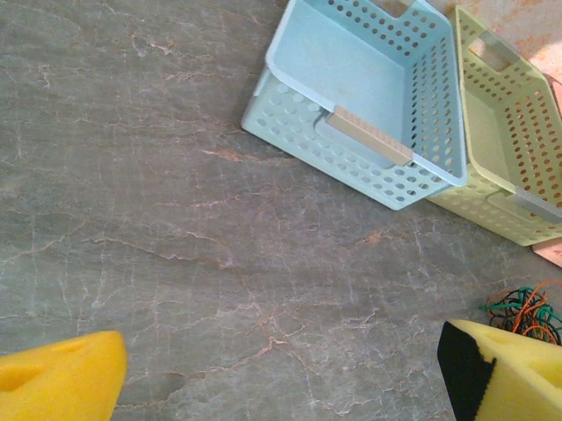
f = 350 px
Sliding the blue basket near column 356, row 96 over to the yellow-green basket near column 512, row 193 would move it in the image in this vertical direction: down.
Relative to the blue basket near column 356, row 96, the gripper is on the left.
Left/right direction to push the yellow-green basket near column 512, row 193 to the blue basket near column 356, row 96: left.
